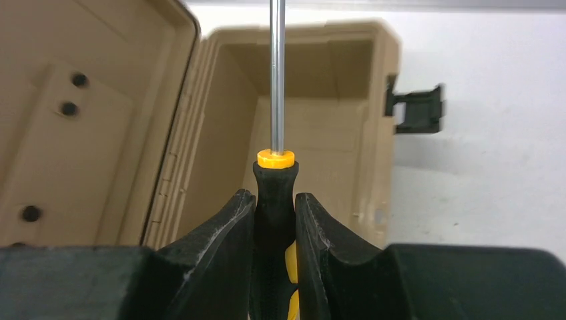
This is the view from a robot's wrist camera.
Operator: Roughly how far is the screwdriver at pixel (273, 179) from the black latch at pixel (416, 110) in the actual scene? (Unit: m) Number only.
Robot: 0.25
Operator: which one closer to camera, the screwdriver at pixel (273, 179) or the surface at (23, 57)?
Robot: screwdriver at pixel (273, 179)
Operator: Let me know the depth of the surface at (253, 61). (Unit: m) Number only.
Robot: 0.43
Operator: Guess how far the surface at (53, 239) is from the lens. (Unit: m) Number only.
Robot: 0.25
